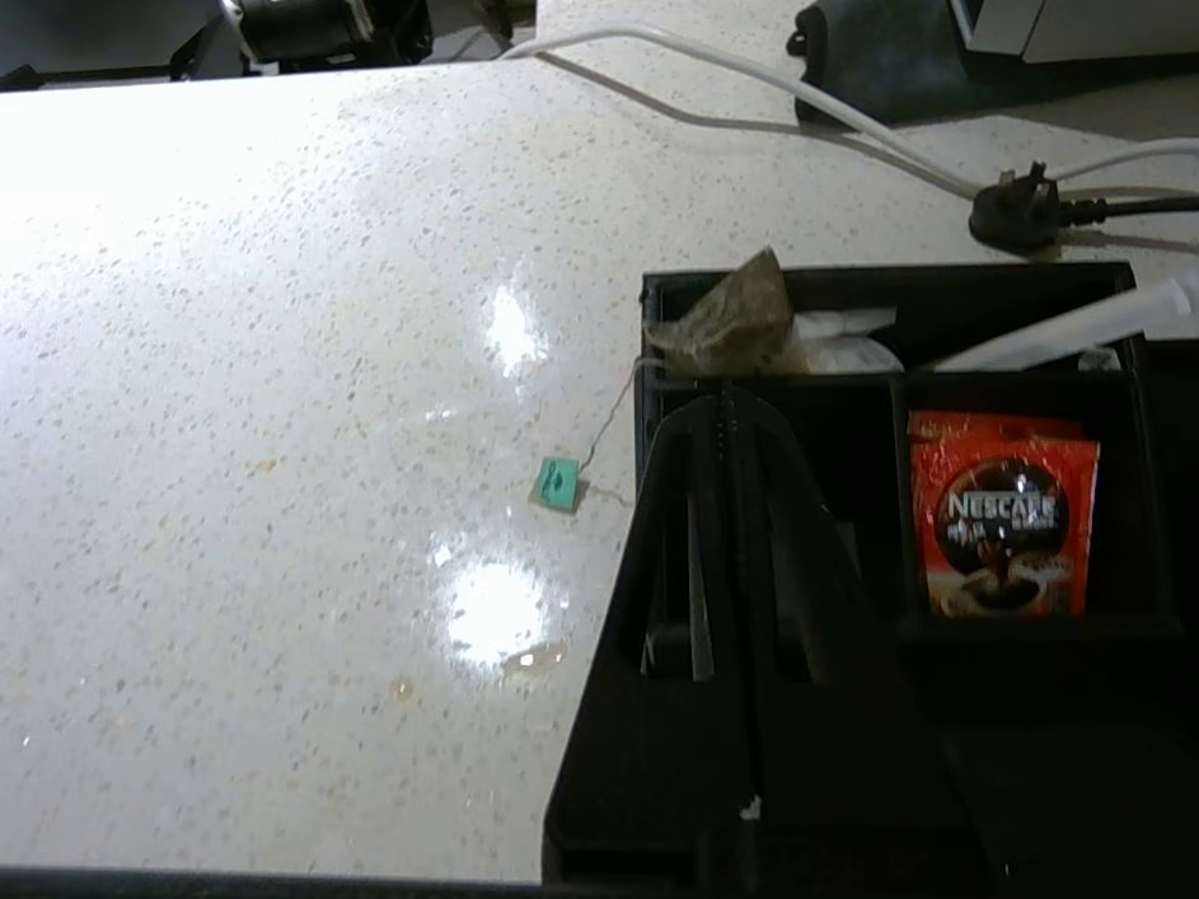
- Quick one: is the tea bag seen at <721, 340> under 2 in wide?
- Yes
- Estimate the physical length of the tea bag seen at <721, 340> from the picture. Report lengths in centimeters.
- 4.4 cm
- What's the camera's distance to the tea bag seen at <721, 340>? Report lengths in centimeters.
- 24.9 cm
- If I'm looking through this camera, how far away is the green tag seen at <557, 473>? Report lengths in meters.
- 0.337 m
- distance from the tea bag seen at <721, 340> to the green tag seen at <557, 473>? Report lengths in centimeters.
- 11.5 cm
